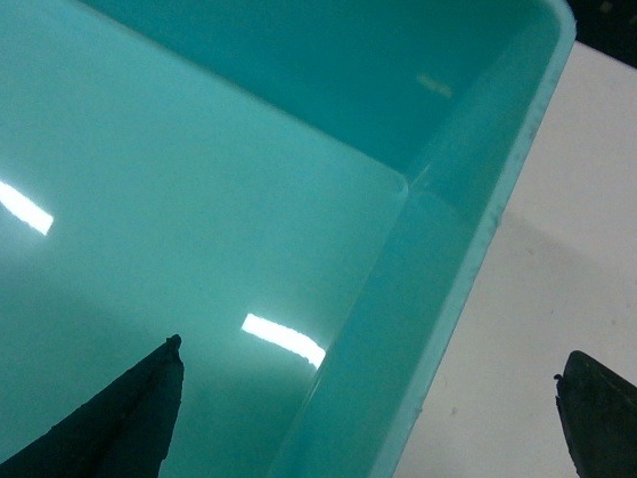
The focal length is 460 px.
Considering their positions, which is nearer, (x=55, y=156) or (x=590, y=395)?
(x=590, y=395)

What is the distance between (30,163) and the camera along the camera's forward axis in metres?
0.187

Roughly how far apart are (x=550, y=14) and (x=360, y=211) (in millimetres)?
102

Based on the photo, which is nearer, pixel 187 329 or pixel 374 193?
pixel 187 329

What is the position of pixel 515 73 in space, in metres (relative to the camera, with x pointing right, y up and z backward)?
(0.054, 0.045, -0.124)

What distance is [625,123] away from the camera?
0.233 meters

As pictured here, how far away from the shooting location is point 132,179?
18.9 cm

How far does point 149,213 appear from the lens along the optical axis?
0.186m

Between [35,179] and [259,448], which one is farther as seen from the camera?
[35,179]

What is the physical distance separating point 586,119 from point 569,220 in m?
0.061

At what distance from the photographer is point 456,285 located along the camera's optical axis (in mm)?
91

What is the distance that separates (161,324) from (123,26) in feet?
0.451

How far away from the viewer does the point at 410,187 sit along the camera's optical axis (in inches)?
7.87

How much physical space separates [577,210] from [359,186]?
104mm

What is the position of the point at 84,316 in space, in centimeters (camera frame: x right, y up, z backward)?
(-8.7, -2.9, -17.1)

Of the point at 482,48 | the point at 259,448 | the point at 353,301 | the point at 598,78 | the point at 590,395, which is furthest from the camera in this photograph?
the point at 598,78

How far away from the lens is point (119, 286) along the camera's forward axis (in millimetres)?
175

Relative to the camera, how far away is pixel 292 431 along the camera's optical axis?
0.540ft

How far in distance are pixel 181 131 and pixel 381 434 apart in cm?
15.8

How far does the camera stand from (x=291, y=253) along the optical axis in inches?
7.40

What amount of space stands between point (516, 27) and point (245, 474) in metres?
0.166

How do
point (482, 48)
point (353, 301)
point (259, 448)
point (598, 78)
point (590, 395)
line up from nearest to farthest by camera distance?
point (590, 395) < point (482, 48) < point (259, 448) < point (353, 301) < point (598, 78)

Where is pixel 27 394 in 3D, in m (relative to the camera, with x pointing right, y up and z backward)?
(-0.103, -0.055, -0.161)
